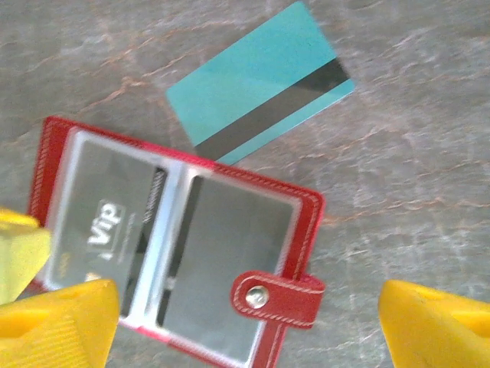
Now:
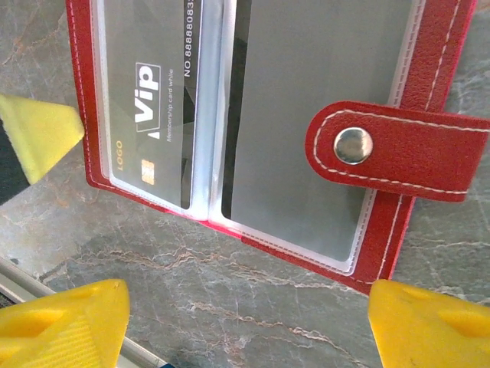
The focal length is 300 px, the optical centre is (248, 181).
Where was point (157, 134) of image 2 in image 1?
[108, 256]
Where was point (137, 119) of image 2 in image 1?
[90, 241]
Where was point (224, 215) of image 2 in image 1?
[157, 325]
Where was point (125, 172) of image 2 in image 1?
[65, 279]
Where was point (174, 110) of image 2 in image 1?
[130, 243]
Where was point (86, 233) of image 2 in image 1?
out of view
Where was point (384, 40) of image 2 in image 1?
[276, 228]
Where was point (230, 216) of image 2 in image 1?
[161, 326]
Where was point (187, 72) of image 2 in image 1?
[146, 219]
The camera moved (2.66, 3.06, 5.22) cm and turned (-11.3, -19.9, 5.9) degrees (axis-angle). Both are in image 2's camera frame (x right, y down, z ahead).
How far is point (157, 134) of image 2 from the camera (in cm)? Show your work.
In image 1: (108, 256)
Lens distortion: small
Corrected for the turn = (108, 256) rotated by (11.3, 19.9, -5.9) degrees = (228, 198)
Shift in x = 228 - 157 = 71 px
Pixels from centre = 228 - 248 = -20 px
Depth = (focal length * move right - pixels from centre * move ahead) / shift = (300 * 2.66 - (-20) * 5.22) / 71 = (798 - (-104.4)) / 71 = 902.4 / 71 = 12.7 cm
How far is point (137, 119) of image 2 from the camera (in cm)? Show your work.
In image 1: (90, 241)
Lens distortion: small
Corrected for the turn = (90, 241) rotated by (11.3, 19.9, -5.9) degrees = (212, 186)
Shift in x = 212 - 137 = 75 px
Pixels from centre = 212 - 248 = -36 px
Depth = (focal length * move right - pixels from centre * move ahead) / shift = (300 * 2.66 - (-36) * 5.22) / 75 = (798 - (-187.92)) / 75 = 985.92 / 75 = 13.1 cm
